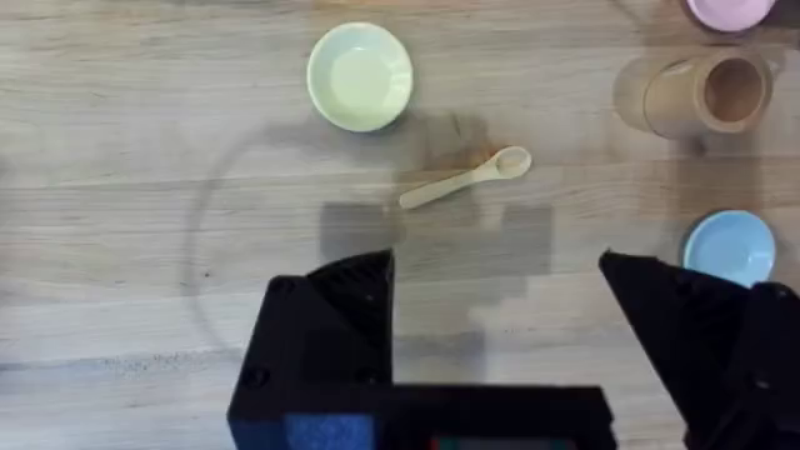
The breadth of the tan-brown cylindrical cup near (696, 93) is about 6cm.
